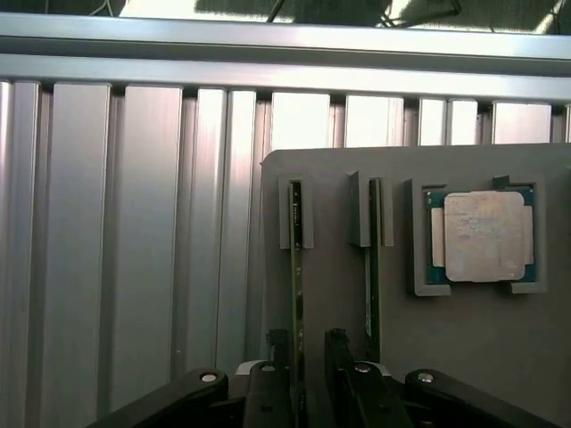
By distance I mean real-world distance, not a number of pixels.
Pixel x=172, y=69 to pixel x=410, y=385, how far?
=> 7.3 inches
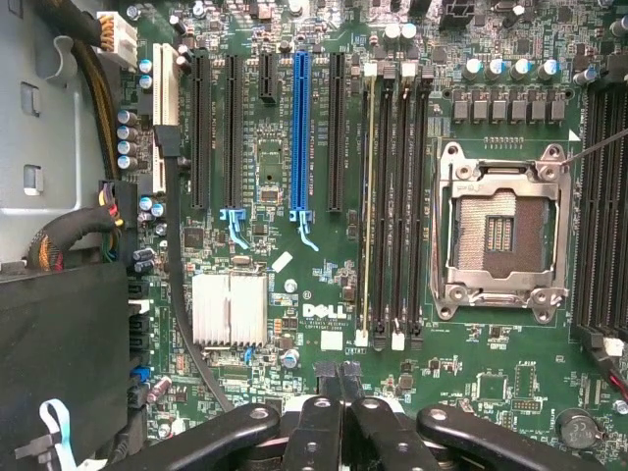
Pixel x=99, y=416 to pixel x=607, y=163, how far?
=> 12.1 inches
